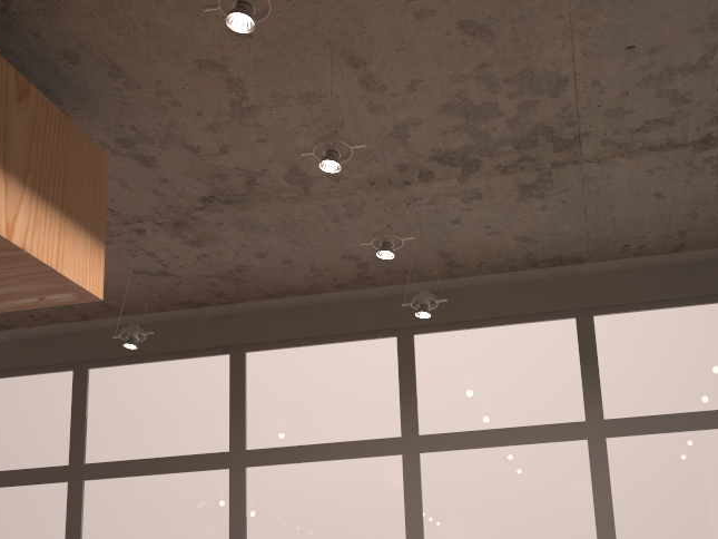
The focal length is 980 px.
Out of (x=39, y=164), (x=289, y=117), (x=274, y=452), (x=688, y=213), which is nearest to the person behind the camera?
(x=39, y=164)

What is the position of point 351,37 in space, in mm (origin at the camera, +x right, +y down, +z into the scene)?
(-23, -791, 3466)

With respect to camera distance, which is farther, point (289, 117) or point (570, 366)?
point (570, 366)

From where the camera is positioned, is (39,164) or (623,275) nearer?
(39,164)

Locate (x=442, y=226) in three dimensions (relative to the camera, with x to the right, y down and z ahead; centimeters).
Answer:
(42, -21, 499)

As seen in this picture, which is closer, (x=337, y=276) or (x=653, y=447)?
(x=653, y=447)

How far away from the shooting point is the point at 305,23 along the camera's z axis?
339cm

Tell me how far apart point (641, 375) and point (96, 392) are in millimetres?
3229

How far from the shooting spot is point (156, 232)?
16.3 ft

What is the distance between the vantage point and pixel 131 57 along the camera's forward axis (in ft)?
11.7

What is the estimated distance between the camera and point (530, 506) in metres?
5.13

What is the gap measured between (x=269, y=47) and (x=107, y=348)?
10.1ft

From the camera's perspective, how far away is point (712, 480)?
16.2ft

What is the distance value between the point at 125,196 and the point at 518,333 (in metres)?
2.26

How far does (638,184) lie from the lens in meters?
4.59

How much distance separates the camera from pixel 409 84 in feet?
12.3

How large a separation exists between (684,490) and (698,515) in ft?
0.47

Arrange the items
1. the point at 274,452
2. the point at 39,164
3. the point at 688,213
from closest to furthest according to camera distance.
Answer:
the point at 39,164, the point at 688,213, the point at 274,452

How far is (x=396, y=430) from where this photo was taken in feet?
17.9

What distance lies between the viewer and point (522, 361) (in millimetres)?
5416

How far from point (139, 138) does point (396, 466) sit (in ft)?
7.69

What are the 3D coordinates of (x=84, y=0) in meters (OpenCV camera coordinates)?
(-0.87, -0.85, 3.25)

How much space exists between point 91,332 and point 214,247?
54.9 inches
